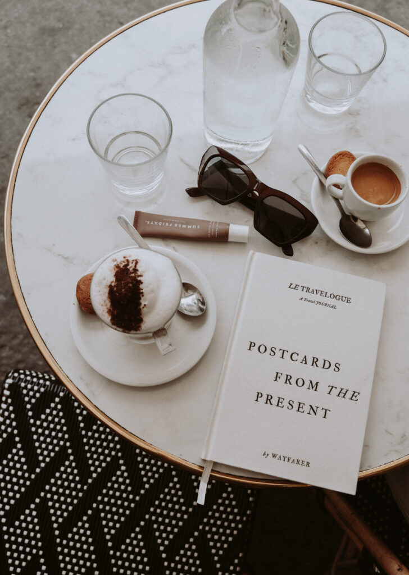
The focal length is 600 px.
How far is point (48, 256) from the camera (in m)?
0.64
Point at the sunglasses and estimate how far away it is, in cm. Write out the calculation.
Location: (255, 197)
Edge pixels: (200, 161), (308, 235)
Size in the image = √((308 − 200)² + (235 − 161)²) = 131 px
Actual size ≈ 14.0 cm
Distance = focal length × actual size / size in the image = 600 × 14.0 / 131 = 64.1 cm
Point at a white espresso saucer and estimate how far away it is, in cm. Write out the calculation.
Location: (146, 356)
Edge pixels: (86, 360), (216, 312)
Size in the image = √((216 − 86)² + (360 − 312)²) = 139 px
Actual size ≈ 13.8 cm
Distance = focal length × actual size / size in the image = 600 × 13.8 / 139 = 59.6 cm
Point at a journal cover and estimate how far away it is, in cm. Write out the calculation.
Location: (298, 374)
Edge pixels: (283, 477), (314, 267)
Size in the image = √((314 − 283)² + (477 − 267)²) = 212 px
Actual size ≈ 20.9 cm
Distance = focal length × actual size / size in the image = 600 × 20.9 / 212 = 59.2 cm
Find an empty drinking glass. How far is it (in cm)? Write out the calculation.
Location: (130, 141)
Edge pixels: (122, 94), (141, 195)
Size in the image = √((141 − 122)² + (195 − 94)²) = 103 px
Actual size ≈ 11.2 cm
Distance = focal length × actual size / size in the image = 600 × 11.2 / 103 = 65.2 cm
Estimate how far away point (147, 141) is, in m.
0.67
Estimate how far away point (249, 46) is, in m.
0.57
